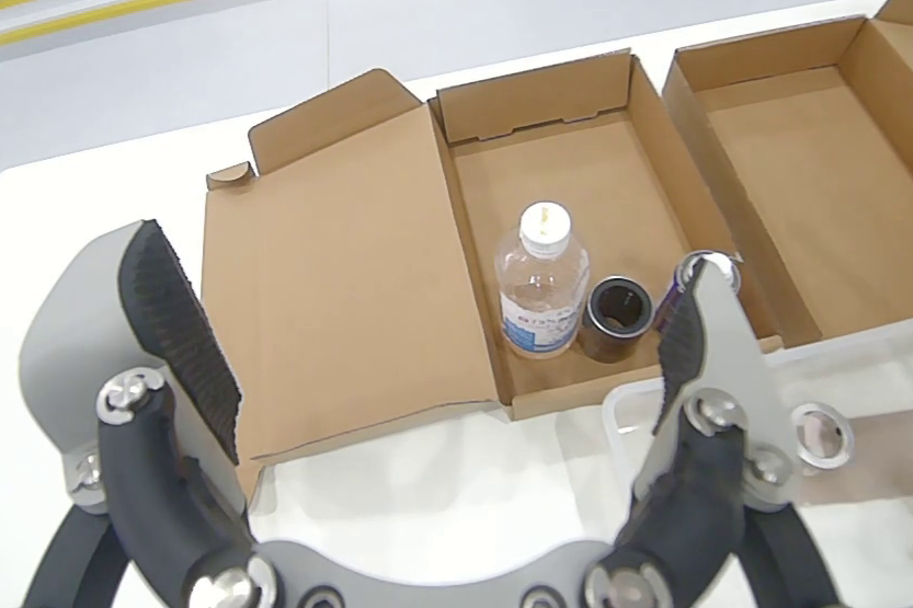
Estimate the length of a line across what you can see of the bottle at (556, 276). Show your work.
Physical size ~ 6.3 cm
Opposite edges: (498, 282), (589, 274)
Apparent size = sqrt((589 - 498)**2 + (282 - 274)**2) = 91 px
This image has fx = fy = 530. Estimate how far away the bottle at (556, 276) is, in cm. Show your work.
Depth = focal length * physical size / apparent size = 530 * 6.3 / 91 = 36.7 cm
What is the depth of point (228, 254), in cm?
53.7
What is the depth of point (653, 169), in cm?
53.5
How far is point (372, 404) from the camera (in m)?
0.414
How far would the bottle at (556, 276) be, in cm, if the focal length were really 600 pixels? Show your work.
Depth = focal length * physical size / apparent size = 600 * 6.3 / 91 = 41.5 cm
